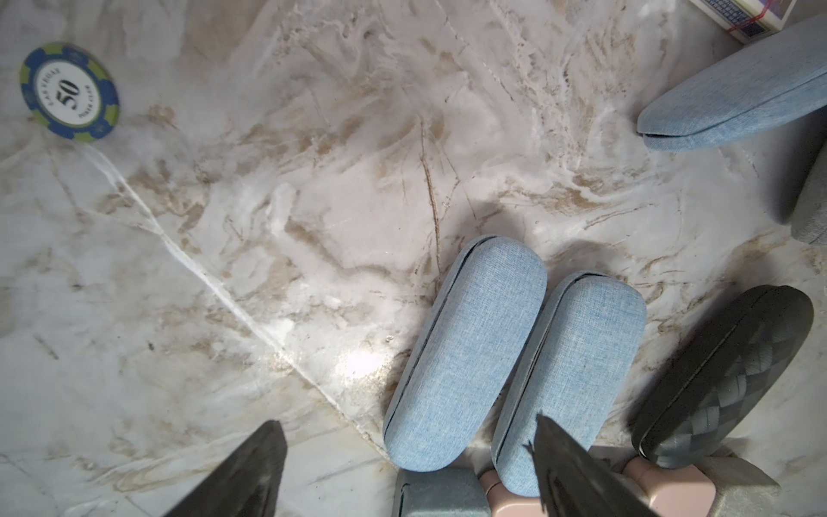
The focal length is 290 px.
Prompt: Is the poker chip sitting left or right of the fingertips?
Response: left

Prompt: After going 55 millimetres forward, am I still short of the poker chip?
Response: yes

